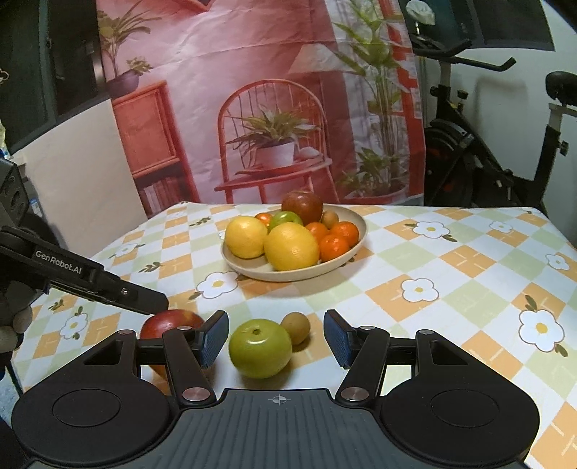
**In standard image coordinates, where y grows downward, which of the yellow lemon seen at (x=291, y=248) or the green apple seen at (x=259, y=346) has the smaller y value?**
the yellow lemon

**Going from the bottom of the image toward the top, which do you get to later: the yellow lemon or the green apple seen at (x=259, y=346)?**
the yellow lemon

